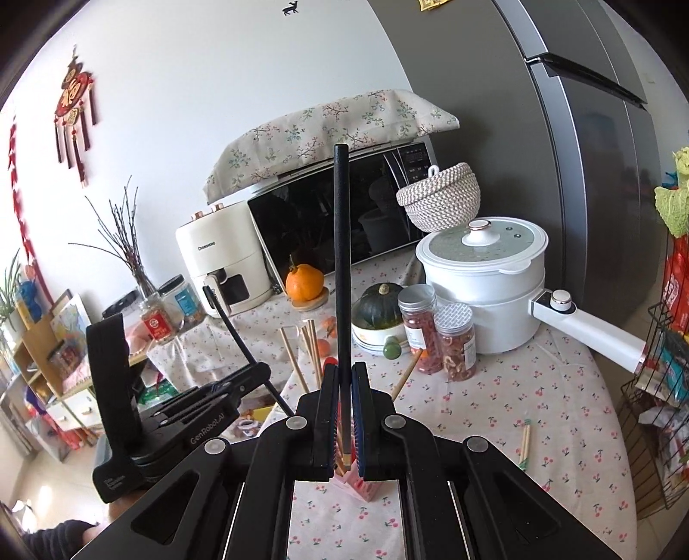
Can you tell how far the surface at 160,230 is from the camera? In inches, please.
31.0 inches
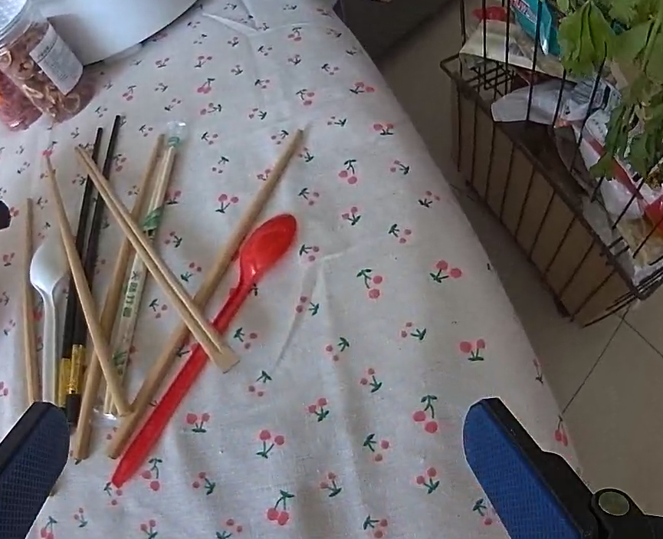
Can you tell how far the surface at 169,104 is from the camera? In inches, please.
13.6 inches
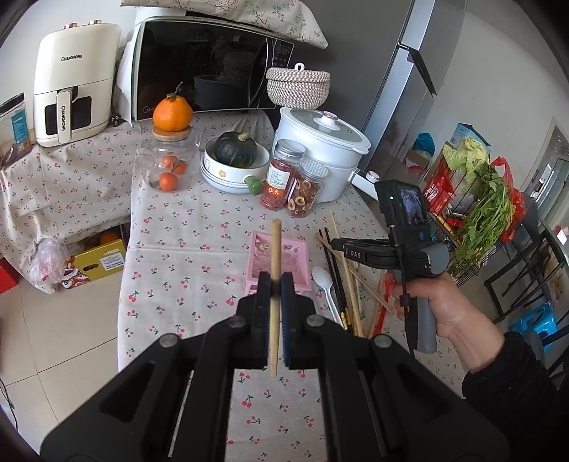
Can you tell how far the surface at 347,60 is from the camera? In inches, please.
22.2 inches
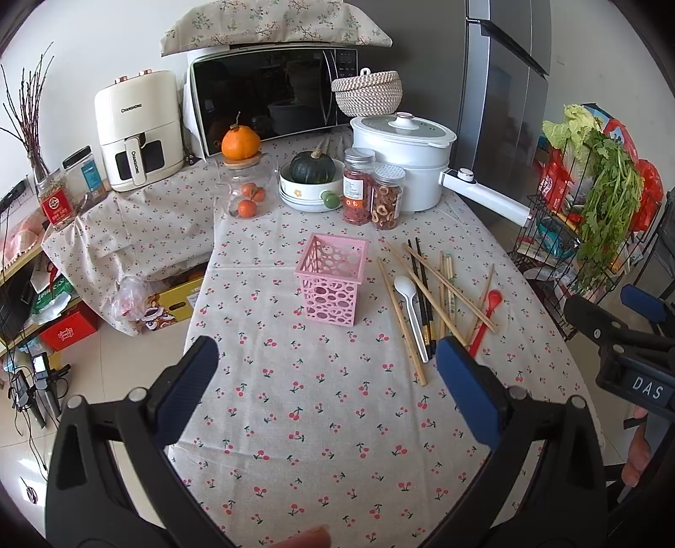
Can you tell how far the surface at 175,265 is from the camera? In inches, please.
25.0 inches
